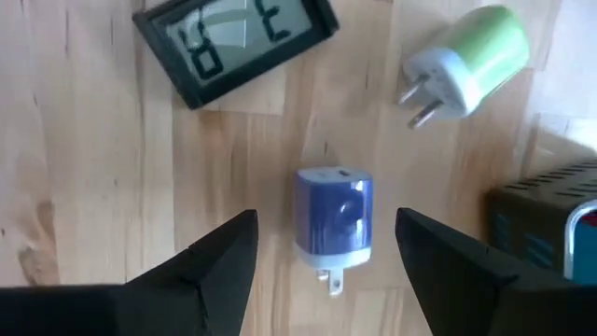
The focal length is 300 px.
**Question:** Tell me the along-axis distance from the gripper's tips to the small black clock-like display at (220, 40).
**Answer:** 1.8 centimetres

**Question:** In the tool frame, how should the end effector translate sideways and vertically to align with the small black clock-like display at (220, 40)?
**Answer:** left: 4.0 centimetres, up: 6.0 centimetres

